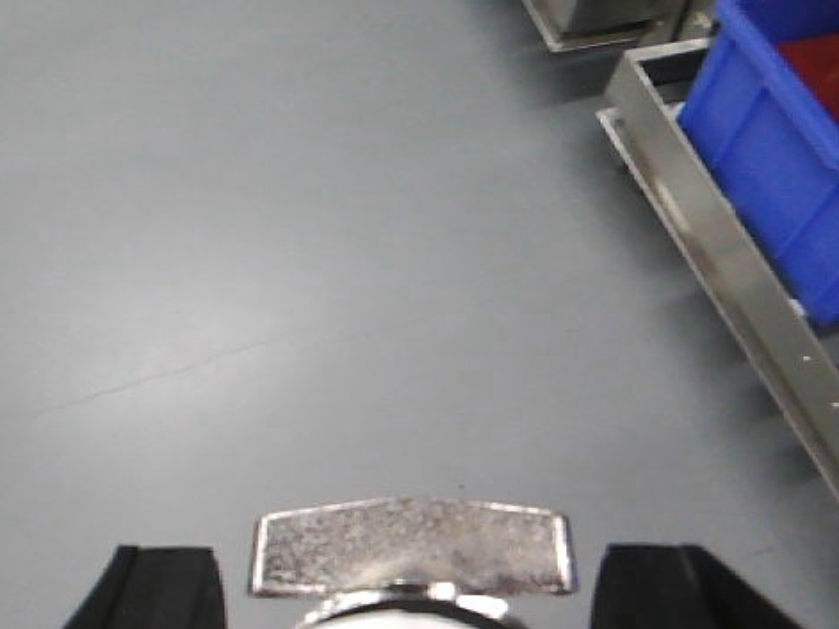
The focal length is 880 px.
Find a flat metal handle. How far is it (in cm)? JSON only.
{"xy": [412, 546], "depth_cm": 13.7}
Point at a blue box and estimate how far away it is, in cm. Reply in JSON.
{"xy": [836, 141], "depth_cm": 112.7}
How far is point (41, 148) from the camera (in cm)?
144.0
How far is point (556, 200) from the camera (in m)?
1.50
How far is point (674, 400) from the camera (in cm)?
134.2
